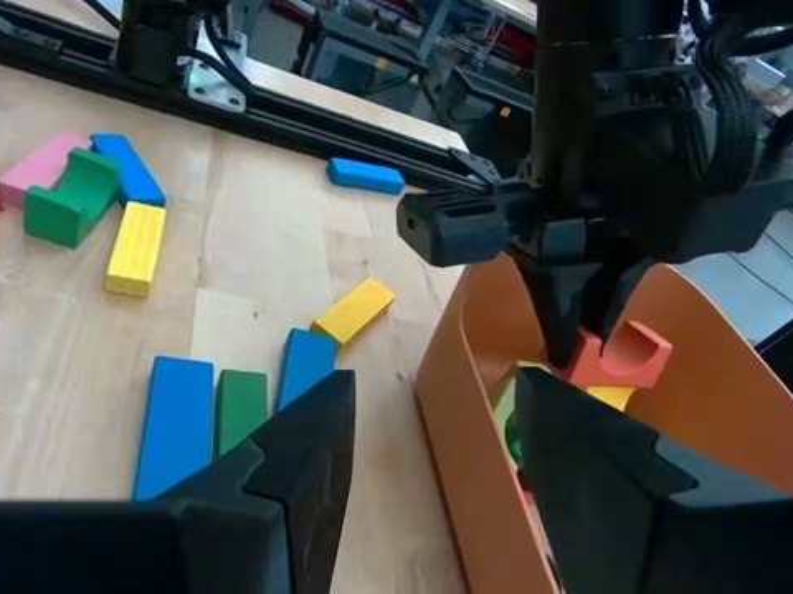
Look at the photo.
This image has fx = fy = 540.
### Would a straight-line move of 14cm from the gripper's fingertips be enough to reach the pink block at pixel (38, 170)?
No.

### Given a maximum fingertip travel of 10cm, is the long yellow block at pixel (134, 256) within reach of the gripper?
No.

